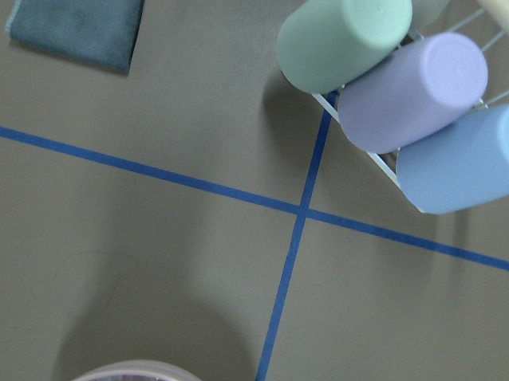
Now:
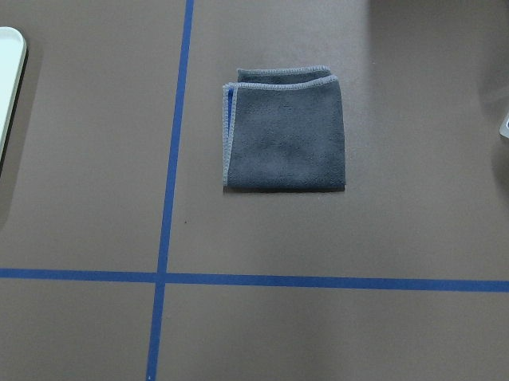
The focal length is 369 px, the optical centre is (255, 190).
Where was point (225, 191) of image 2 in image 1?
[11, 44]
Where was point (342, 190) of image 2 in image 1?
[125, 75]
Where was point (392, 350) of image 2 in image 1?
[123, 219]
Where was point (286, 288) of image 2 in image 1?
[45, 149]
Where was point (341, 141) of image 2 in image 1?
[131, 25]
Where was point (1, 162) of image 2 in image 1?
out of view
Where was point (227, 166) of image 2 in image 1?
[13, 18]
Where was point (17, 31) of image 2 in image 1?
out of view
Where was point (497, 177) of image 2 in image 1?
[262, 99]
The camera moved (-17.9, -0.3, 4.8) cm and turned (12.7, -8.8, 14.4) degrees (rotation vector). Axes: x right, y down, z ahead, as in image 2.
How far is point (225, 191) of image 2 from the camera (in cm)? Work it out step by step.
Same point in image 1: (11, 44)
Lens distortion: small
Corrected for the turn = (11, 44) rotated by (-12.7, 8.8, -14.4) degrees = (78, 189)
Disparity in x = 78 − 225 = -147 px
Pixels from centre = 78 − 255 = -177 px
Depth = (focal length × move right − pixels from centre × move ahead) / disparity = (369 × (-17.9) − (-177) × 4.8) / (-147) = (-6605.1 − (-849.6)) / (-147) = -5755.5 / (-147) = 39.2 cm
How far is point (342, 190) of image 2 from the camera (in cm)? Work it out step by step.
Same point in image 1: (125, 75)
Lens distortion: small
Corrected for the turn = (125, 75) rotated by (-12.7, 8.8, -14.4) degrees = (176, 189)
Disparity in x = 176 − 342 = -166 px
Pixels from centre = 176 − 255 = -79 px
Depth = (focal length × move right − pixels from centre × move ahead) / disparity = (369 × (-17.9) − (-79) × 4.8) / (-166) = (-6605.1 − (-379.2)) / (-166) = -6225.9 / (-166) = 37.5 cm
